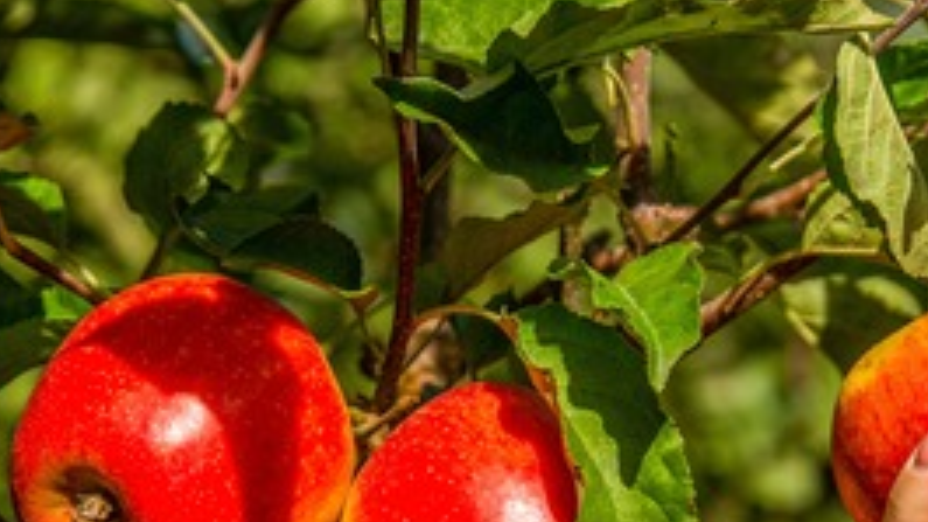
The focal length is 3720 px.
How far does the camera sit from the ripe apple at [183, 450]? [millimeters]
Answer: 839 millimeters from the camera.
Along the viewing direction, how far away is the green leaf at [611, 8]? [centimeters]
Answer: Approximately 77.4 centimeters.
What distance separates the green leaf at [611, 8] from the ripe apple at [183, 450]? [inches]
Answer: My estimate is 5.8 inches.
